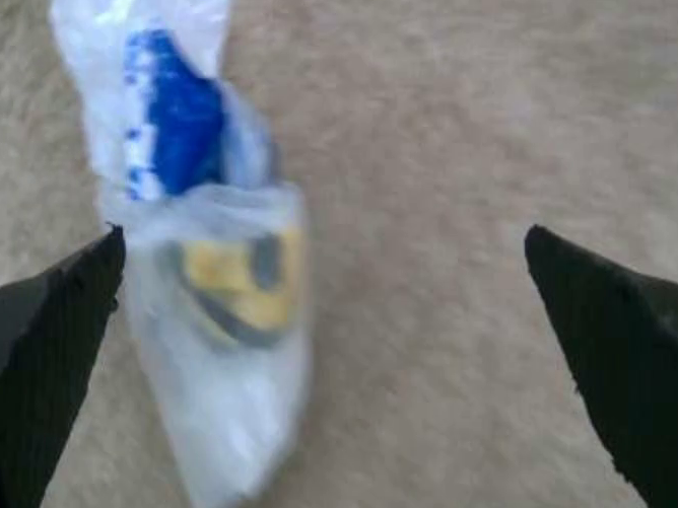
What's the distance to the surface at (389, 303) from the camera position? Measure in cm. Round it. 19 centimeters
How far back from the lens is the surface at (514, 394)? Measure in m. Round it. 0.19 meters
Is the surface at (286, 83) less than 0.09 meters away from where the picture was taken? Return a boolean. false
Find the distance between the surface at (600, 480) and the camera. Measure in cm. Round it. 18 centimeters
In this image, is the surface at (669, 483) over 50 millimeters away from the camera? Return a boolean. true
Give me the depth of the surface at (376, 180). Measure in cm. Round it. 21 centimeters
